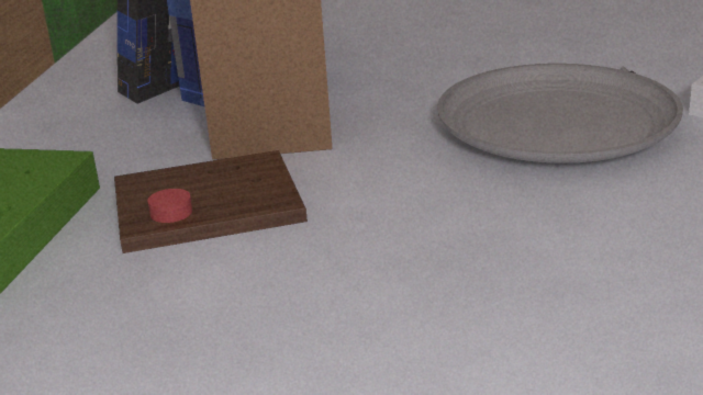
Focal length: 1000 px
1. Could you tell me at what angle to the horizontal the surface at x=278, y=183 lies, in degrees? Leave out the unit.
0
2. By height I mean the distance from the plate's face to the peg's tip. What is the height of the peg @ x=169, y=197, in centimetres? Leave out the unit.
1
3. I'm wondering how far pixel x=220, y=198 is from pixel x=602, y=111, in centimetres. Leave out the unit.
30
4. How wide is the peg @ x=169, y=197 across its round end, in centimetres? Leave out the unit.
3
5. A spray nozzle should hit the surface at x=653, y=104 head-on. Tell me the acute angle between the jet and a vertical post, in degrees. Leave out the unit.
30
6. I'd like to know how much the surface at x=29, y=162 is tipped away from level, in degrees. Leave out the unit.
0
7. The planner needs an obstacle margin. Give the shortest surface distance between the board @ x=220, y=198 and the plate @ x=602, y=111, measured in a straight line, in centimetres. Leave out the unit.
12
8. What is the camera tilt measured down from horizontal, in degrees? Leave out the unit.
27
